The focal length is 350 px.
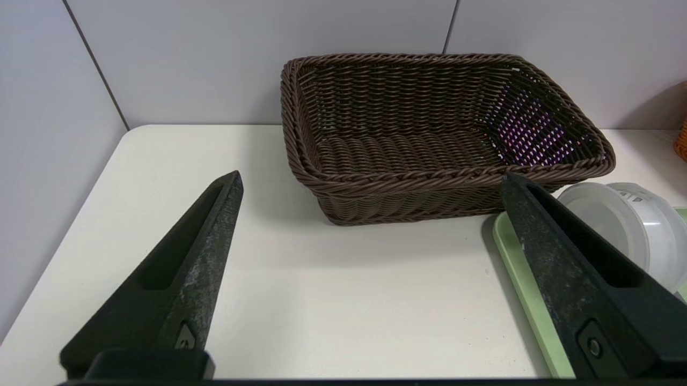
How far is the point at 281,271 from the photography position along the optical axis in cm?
32.5

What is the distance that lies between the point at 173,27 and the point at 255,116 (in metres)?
0.139

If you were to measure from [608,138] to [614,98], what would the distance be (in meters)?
0.059

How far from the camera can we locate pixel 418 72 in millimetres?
411

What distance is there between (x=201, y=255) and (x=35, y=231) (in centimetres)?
33.5

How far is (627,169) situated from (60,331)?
2.134 feet

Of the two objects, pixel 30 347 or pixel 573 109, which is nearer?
pixel 30 347

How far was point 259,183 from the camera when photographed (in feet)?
1.311

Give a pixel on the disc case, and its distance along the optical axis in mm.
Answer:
(627, 230), 259 mm

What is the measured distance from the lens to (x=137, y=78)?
41.5 centimetres

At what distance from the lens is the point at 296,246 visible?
13.58 inches

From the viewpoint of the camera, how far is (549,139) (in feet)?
1.229

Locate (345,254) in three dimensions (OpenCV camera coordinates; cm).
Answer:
(0.6, 6.3, 34.1)

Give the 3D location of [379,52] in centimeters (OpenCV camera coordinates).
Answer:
(4.7, -16.5, 41.1)

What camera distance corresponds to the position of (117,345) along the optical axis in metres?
0.061

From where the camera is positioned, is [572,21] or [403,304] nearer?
[403,304]

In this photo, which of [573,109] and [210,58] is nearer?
[573,109]

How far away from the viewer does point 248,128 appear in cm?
46.8
